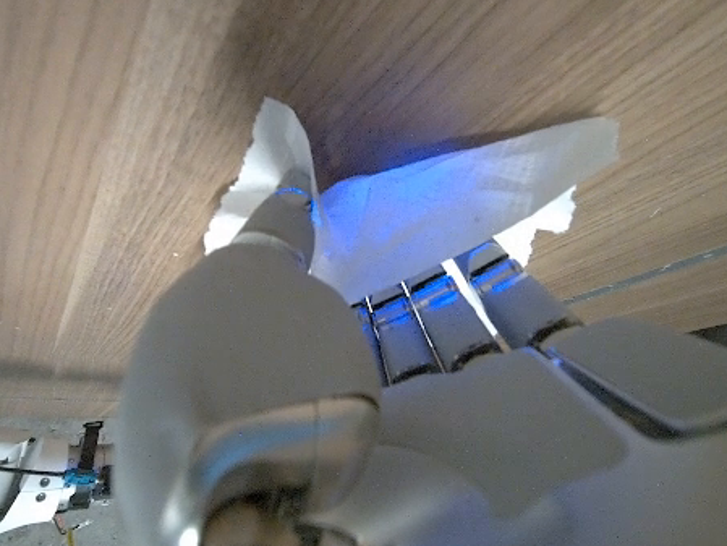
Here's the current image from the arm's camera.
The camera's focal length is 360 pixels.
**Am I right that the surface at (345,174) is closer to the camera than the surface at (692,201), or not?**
Yep.

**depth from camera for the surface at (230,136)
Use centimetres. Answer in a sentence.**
Its depth is about 11.8 centimetres.

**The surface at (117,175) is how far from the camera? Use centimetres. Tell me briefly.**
Depth: 12.6 centimetres.

